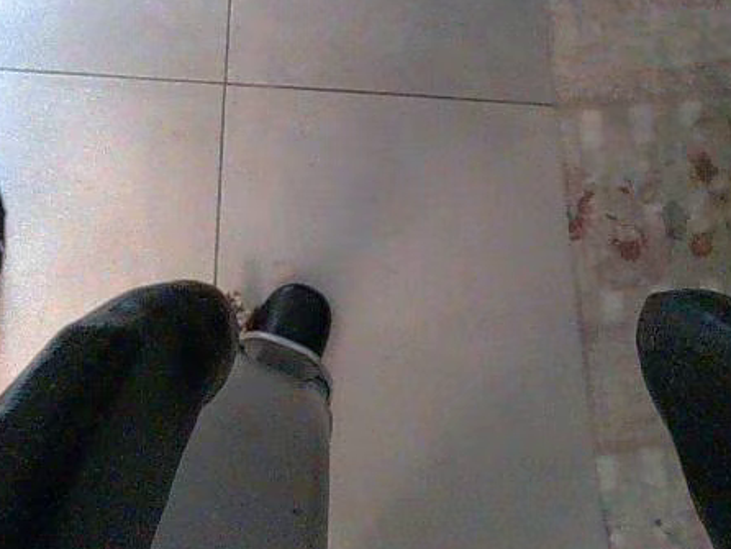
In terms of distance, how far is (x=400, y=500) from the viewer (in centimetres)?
64.6

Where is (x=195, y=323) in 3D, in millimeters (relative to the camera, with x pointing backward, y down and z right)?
(-94, 7, -24)

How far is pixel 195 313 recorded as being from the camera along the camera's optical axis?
94mm

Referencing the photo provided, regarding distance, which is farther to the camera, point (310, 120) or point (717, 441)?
point (310, 120)

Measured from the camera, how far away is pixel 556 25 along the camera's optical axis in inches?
24.81

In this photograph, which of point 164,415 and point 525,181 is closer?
point 164,415

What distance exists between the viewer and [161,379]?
0.082 metres

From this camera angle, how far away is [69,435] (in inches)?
2.52

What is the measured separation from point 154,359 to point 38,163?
1.979 feet

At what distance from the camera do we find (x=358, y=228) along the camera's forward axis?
627 millimetres

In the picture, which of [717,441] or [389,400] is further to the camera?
[389,400]

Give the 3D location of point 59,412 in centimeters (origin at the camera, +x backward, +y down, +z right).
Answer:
(-6.5, 1.3, -3.0)

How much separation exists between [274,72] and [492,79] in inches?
8.21

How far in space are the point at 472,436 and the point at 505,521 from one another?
9.0 centimetres

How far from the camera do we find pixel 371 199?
62.6 cm

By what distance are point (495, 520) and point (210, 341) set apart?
0.618 m

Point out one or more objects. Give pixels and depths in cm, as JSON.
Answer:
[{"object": "tiled floor", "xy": [389, 181], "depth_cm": 62.7}, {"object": "patterned rug", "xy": [717, 146], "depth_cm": 64.7}]

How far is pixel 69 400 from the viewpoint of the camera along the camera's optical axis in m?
0.067
